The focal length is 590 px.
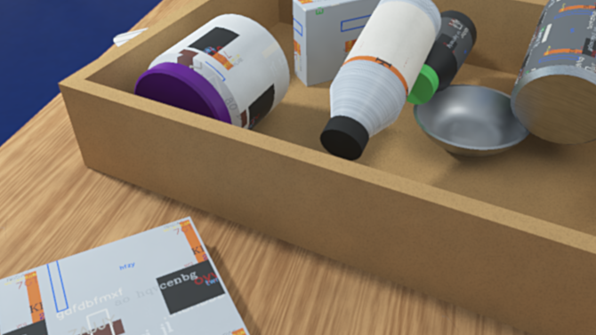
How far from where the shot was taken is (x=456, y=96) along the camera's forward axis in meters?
0.499

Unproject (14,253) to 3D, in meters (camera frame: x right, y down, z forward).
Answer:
(-0.190, 0.058, 0.397)

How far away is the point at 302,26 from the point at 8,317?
1.060ft

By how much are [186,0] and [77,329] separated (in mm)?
487

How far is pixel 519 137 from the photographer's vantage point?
0.445m

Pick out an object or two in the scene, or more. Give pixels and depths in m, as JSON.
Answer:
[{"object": "jar", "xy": [221, 73], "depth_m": 0.416}, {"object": "bowl", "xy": [470, 120], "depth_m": 0.492}, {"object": "box", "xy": [330, 29], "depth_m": 0.520}, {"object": "can", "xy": [577, 65], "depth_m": 0.387}]

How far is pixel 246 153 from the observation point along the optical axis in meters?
0.365

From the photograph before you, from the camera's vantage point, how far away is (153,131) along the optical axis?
1.306 feet

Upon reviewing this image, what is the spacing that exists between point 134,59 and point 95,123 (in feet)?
0.224

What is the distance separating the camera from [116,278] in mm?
355

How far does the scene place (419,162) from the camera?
1.496 ft

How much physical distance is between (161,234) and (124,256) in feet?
0.089

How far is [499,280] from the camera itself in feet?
1.062

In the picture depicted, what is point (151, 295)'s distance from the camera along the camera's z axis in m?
0.344

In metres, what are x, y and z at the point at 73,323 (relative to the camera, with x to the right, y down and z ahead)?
(-0.126, 0.088, 0.330)
